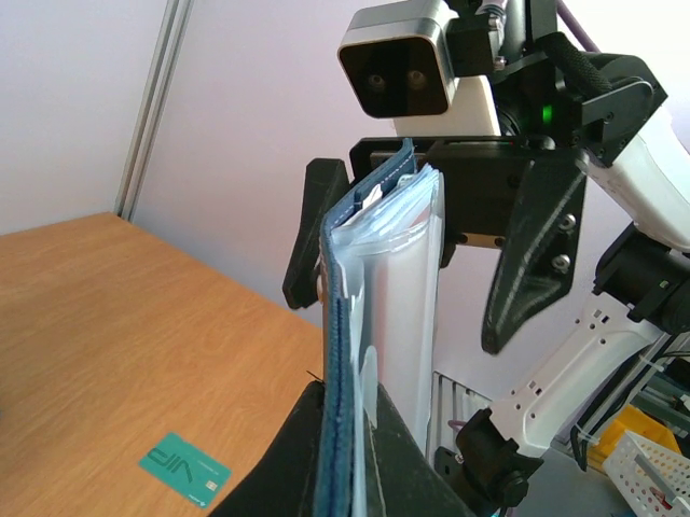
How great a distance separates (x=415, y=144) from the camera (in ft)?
0.70

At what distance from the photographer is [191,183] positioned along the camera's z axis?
838 mm

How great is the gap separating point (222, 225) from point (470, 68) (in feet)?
2.42

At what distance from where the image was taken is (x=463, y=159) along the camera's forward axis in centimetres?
18.9

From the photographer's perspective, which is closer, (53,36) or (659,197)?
(659,197)

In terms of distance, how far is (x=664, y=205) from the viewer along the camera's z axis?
33.9cm

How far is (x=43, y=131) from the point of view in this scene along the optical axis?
0.64 meters

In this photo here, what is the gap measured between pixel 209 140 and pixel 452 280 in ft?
1.73

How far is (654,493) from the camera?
643mm

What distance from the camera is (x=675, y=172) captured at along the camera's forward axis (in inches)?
12.70

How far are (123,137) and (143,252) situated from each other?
8.85 inches

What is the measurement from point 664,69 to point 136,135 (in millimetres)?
892

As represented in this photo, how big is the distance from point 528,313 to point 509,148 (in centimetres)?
7.3

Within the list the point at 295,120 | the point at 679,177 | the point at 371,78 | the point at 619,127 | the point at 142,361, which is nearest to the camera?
the point at 371,78

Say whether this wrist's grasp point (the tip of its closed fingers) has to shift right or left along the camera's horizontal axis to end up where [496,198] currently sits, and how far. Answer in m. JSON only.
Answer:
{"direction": "right", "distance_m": 0.071}

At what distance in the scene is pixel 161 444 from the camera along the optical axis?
1.502ft

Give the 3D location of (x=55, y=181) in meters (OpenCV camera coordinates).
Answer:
(-0.478, -0.124, 0.699)

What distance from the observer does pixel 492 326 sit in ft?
0.47

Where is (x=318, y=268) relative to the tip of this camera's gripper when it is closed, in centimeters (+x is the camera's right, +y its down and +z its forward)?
(-1.1, -2.8, 10.0)

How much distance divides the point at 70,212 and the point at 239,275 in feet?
1.07

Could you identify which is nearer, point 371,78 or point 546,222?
point 546,222

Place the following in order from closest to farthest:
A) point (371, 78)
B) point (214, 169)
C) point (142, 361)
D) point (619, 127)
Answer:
1. point (371, 78)
2. point (619, 127)
3. point (142, 361)
4. point (214, 169)

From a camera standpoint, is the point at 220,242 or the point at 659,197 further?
the point at 220,242

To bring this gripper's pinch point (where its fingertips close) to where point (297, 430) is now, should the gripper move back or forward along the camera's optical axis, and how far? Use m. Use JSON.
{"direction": "back", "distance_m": 0.028}

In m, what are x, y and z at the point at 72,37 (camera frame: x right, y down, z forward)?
(-0.388, -0.315, 0.603)

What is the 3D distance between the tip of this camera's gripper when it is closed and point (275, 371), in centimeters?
57.6

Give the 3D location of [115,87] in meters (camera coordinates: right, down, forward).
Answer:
(-0.389, -0.289, 0.721)
